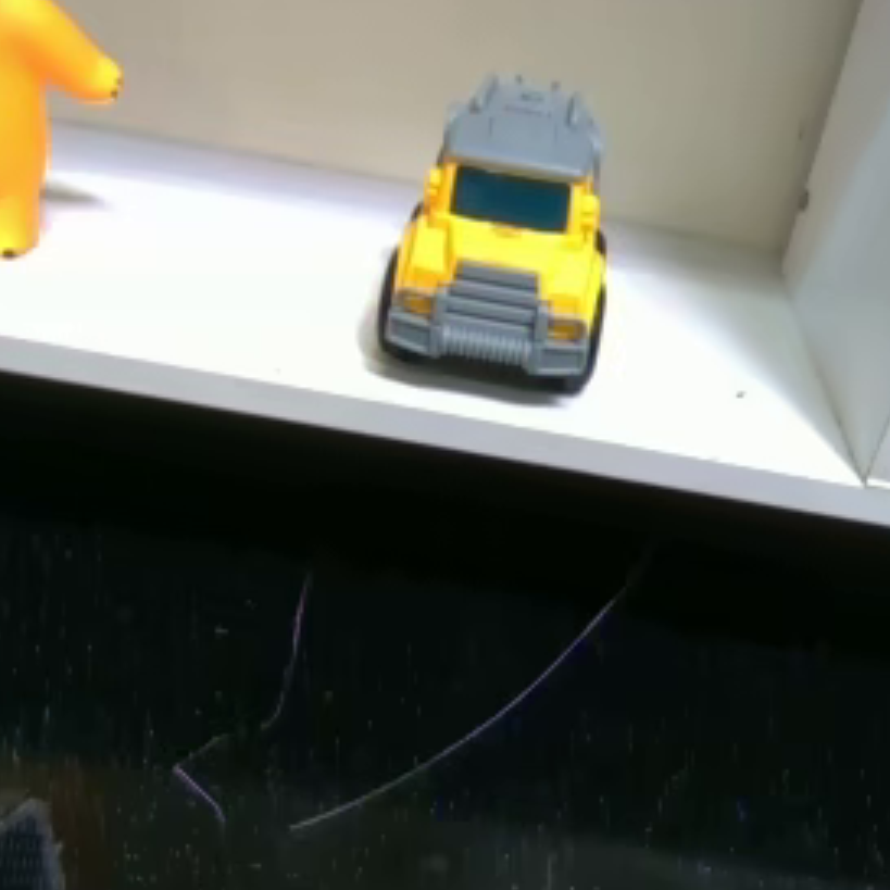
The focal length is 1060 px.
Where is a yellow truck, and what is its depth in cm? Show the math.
Pixel: (497, 281)
Opposite edges: (414, 210), (603, 247)
Span in the image = √((603 - 414)² + (247 - 210)²) = 193 px
True span ≈ 5.3 cm
Distance = focal length · true span / span in the image = 1060 · 5.3 / 193 = 29.1 cm
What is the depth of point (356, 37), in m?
0.416
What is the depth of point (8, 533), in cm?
37.0
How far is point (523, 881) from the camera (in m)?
0.282
